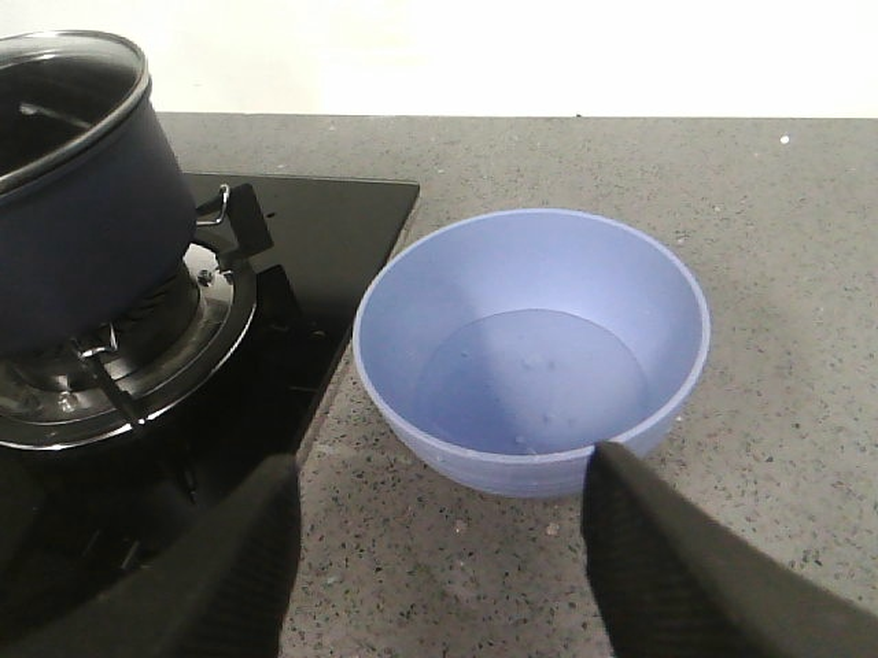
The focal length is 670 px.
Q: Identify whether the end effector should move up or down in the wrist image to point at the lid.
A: up
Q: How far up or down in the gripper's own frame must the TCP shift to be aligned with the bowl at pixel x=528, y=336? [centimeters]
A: down: 6.2 centimetres
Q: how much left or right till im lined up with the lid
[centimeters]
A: left: 19.0 centimetres
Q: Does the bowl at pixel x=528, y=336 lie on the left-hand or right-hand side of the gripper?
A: right
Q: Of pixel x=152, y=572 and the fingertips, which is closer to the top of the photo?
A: the fingertips
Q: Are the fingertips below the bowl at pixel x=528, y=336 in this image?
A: yes
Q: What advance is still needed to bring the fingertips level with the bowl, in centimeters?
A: 22.4 centimetres
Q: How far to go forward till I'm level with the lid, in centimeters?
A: 27.3 centimetres
